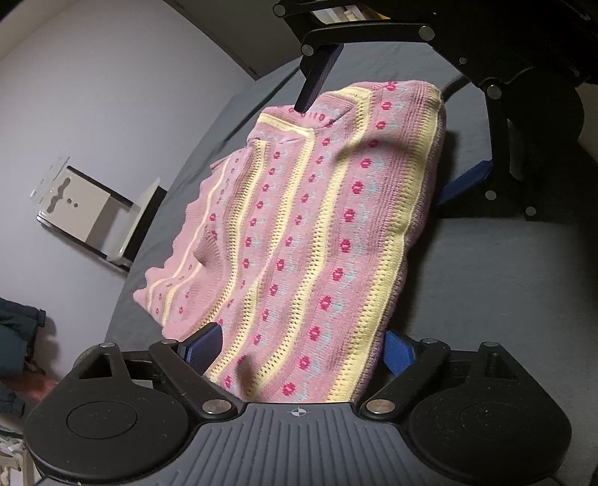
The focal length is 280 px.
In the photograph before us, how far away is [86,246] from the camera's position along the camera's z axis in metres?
1.106

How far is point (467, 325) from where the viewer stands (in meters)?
0.137

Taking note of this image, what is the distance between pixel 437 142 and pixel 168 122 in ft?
6.187

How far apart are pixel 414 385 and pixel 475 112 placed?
25.4cm

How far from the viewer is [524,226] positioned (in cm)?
13.5

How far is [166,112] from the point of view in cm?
155.6

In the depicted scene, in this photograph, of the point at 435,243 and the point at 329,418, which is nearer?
the point at 329,418

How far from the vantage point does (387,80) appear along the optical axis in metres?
0.314

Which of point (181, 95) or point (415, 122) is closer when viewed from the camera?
point (415, 122)

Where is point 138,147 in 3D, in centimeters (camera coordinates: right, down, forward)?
(-97.3, -65.9, 141.7)

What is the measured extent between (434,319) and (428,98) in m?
0.150

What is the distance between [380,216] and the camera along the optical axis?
162 millimetres

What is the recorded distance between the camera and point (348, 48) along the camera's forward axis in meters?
0.462

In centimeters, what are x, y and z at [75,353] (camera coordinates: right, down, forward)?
(-118.0, 52.6, 105.8)

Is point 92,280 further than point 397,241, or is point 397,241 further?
point 92,280

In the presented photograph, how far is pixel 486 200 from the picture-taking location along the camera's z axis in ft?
0.522

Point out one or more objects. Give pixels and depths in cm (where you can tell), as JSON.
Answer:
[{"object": "white stand", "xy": [86, 209], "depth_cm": 112.6}, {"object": "dark table", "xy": [505, 299], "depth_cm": 12.9}, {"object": "pink knitted garment", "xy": [299, 232]}]

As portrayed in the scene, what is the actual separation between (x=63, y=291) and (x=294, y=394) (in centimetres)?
150.2
